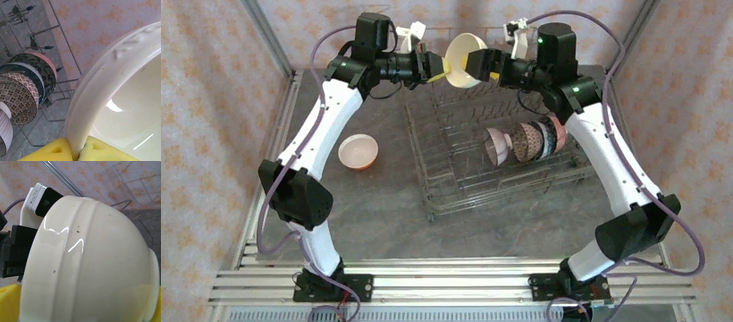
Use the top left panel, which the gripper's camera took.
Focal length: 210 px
The distance from the camera to the spot at x=47, y=65 is 44 cm.
The spot at x=9, y=132 appears at a camera distance of 32 cm.
Measured from the camera, the spot at x=97, y=145 is 8 cm away.
The actual distance between the spot at x=45, y=124 and the spot at x=102, y=131 is close to 50 cm.
The Euclidean distance from the spot at x=115, y=13 to the spot at x=32, y=118 measures 45 cm.
